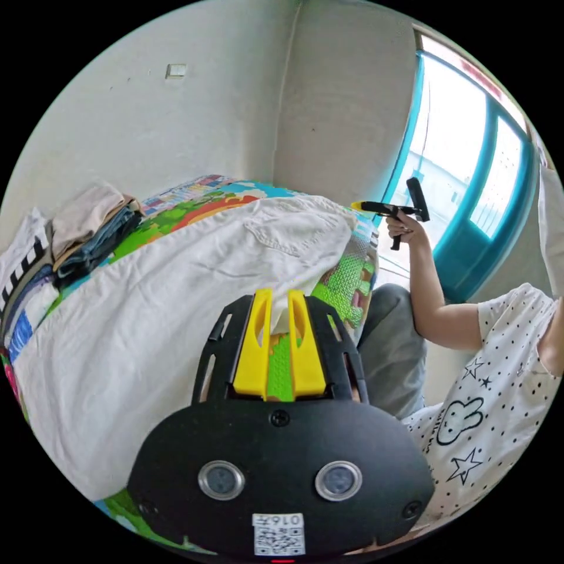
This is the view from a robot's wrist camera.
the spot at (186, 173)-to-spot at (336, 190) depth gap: 56 centimeters
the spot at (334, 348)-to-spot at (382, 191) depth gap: 97 centimeters
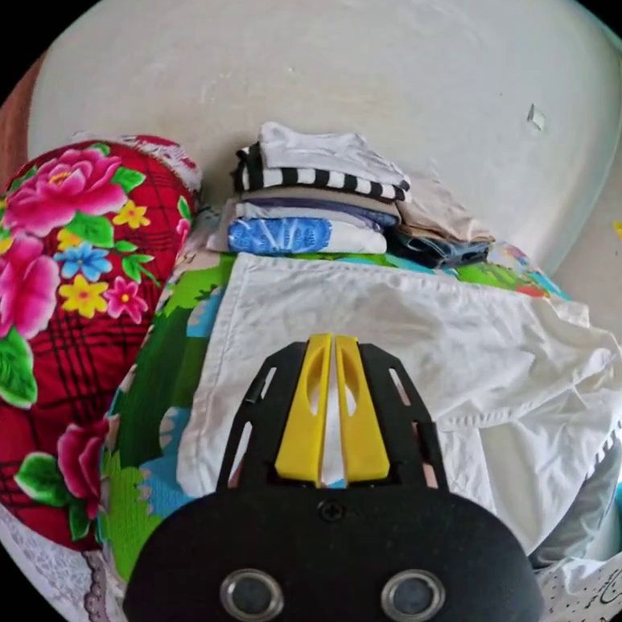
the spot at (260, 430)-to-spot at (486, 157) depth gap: 62 centimeters
